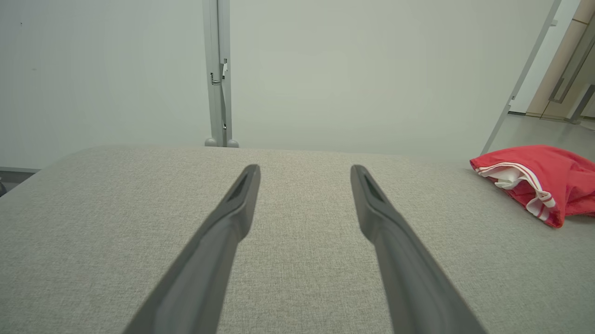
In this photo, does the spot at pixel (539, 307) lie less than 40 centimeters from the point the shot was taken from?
yes
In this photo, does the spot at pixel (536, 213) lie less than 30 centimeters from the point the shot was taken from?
no
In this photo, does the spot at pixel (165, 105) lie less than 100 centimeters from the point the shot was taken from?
yes
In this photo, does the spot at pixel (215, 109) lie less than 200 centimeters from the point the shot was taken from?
yes
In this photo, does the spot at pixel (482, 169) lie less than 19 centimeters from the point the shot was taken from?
no
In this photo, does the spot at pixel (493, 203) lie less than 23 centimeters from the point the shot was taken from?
no
